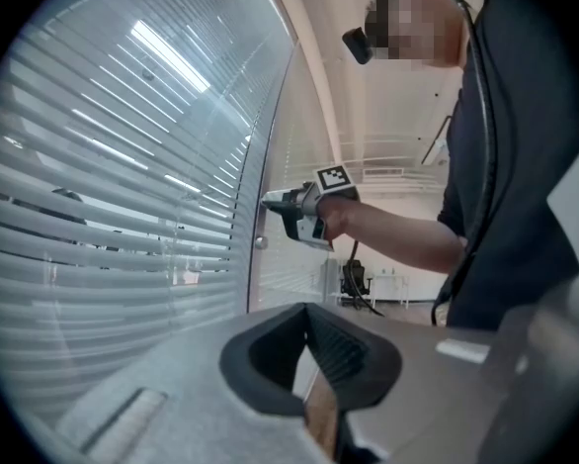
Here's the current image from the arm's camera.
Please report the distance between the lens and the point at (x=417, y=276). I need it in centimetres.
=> 281 centimetres
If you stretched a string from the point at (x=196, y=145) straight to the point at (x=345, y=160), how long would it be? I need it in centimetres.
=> 381 centimetres
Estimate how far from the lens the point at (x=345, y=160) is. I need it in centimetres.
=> 331 centimetres
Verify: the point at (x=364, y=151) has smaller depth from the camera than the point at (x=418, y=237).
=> no
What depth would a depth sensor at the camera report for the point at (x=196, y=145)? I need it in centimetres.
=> 21 centimetres
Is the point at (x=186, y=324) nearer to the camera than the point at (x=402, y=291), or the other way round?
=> the point at (x=186, y=324)
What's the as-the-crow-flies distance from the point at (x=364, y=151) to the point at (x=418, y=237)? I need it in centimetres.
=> 367 centimetres
